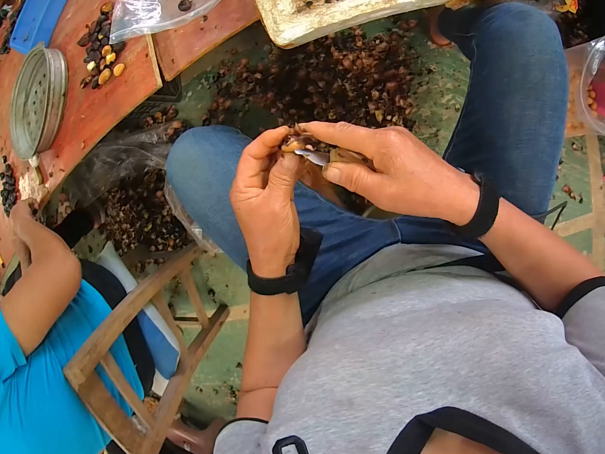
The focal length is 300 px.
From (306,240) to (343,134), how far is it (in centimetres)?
15.8

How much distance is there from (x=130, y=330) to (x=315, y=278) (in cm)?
44.9

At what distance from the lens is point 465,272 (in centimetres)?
28.6

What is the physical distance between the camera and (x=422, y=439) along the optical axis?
14.8 cm

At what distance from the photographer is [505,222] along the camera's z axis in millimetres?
216

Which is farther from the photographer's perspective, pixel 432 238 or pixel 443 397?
pixel 432 238

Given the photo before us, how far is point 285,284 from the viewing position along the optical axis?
309mm

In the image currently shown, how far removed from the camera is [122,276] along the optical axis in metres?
0.613

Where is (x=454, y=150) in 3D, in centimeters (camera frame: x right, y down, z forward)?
(19.2, -10.2, 34.0)

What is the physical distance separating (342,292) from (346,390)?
169 millimetres

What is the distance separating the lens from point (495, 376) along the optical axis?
5.77 inches

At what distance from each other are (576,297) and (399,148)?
231 millimetres

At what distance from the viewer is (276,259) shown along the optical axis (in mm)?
292

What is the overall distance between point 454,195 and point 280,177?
0.501ft

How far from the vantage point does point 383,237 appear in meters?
0.398

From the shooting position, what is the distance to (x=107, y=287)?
0.586 meters

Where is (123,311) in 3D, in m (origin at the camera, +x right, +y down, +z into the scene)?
(-0.367, 0.159, 0.503)

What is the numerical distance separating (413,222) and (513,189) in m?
0.154

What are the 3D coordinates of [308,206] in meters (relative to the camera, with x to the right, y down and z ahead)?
(0.008, -0.030, 0.428)
